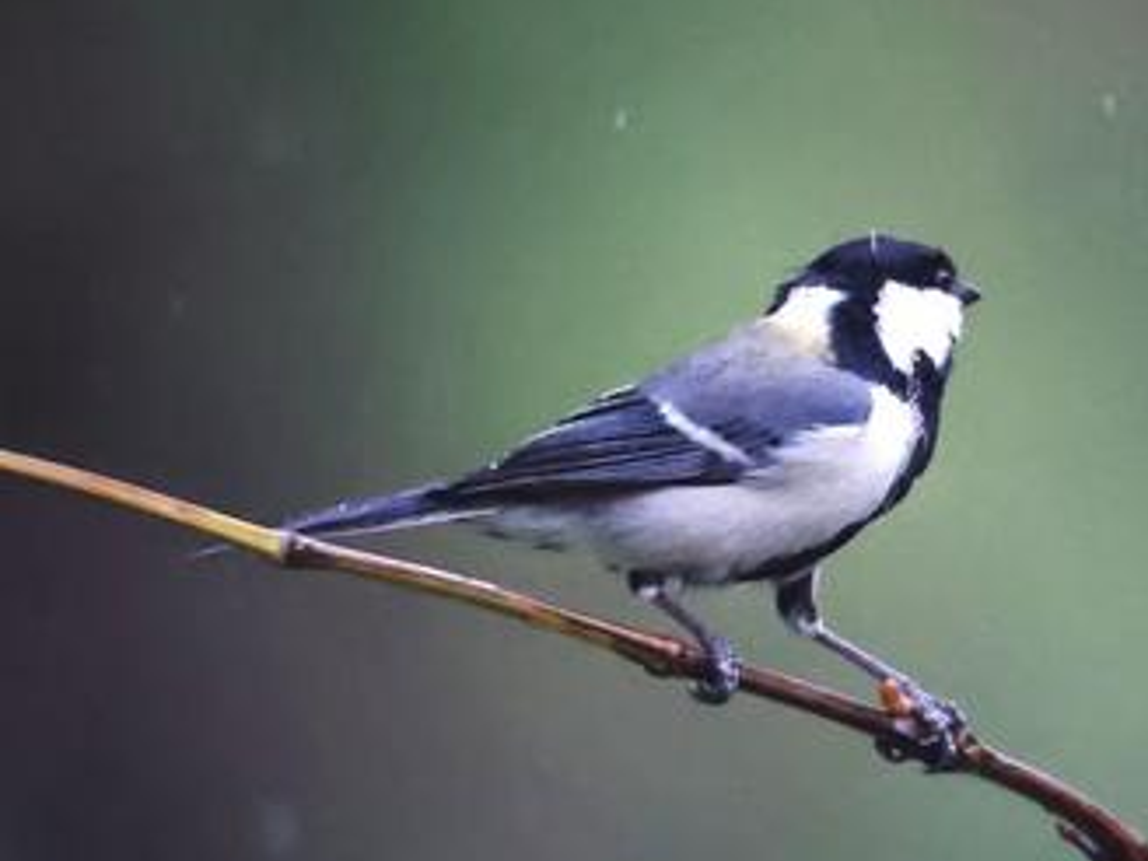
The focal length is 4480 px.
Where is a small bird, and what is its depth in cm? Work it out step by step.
Pixel: (736, 453)
Endpoints: (295, 530), (960, 334)
Size in pixels = √((960 - 295)² + (530 - 334)²) = 693 px
Physical size ≈ 12.3 cm
Depth = focal length · physical size / size in pixels = 4480 · 12.3 / 693 = 79.5 cm
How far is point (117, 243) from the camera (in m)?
0.99
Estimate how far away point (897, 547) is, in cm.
94.8
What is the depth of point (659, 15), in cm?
99.1
